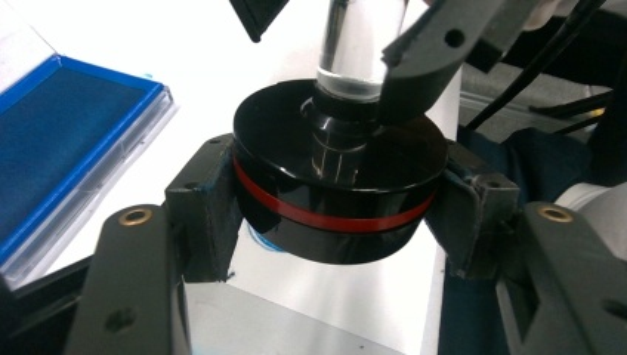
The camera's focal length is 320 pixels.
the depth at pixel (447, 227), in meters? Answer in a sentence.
Pixel (447, 227) appears at a camera distance of 0.08 meters.
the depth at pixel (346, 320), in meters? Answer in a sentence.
Pixel (346, 320) appears at a camera distance of 0.15 meters.
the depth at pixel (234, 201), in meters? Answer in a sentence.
Pixel (234, 201) appears at a camera distance of 0.08 meters.
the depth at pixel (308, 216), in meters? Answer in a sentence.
Pixel (308, 216) appears at a camera distance of 0.06 meters.
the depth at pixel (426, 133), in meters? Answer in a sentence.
Pixel (426, 133) appears at a camera distance of 0.07 meters.
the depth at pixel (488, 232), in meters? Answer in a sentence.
Pixel (488, 232) appears at a camera distance of 0.06 meters.
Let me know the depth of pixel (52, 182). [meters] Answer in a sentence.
Pixel (52, 182) has a depth from the camera of 0.17 meters.
